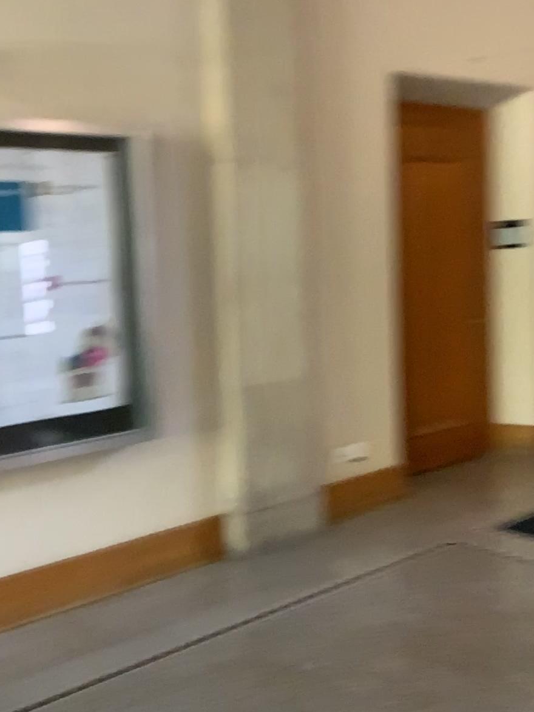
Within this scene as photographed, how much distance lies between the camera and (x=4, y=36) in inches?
168

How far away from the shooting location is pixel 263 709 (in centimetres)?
347

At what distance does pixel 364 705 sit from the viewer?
347 centimetres

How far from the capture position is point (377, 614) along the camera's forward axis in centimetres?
429

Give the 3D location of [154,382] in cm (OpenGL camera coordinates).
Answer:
(-57, -13, -493)

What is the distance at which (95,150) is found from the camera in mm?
4595

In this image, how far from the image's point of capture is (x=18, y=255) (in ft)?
14.1

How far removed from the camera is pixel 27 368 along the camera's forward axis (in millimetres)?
4360

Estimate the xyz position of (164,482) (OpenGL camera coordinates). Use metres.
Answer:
(-0.53, -0.65, -5.02)

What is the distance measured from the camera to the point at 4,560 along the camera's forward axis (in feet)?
14.4

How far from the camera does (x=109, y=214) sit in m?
4.66

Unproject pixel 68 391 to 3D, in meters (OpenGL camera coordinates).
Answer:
(-0.92, -0.16, -4.52)
